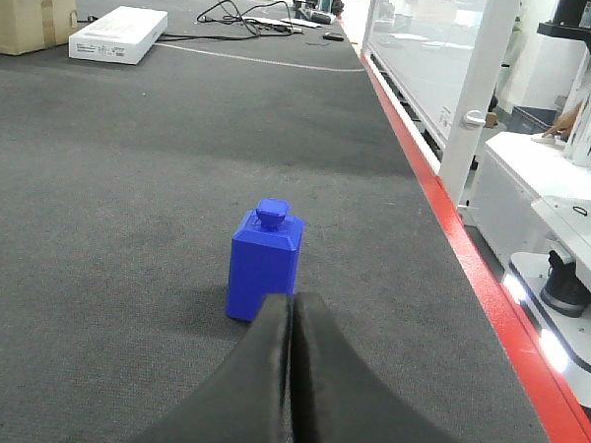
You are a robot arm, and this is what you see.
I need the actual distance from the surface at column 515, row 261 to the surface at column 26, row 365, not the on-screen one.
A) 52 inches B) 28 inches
A
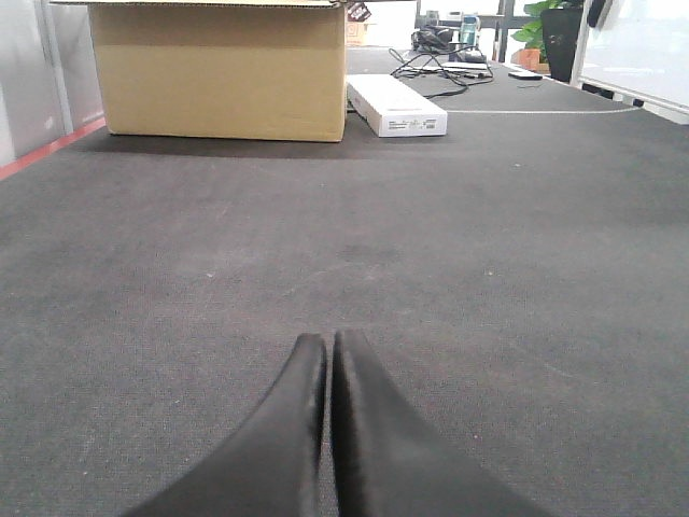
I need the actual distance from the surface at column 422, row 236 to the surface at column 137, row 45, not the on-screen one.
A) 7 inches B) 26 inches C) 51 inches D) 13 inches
B
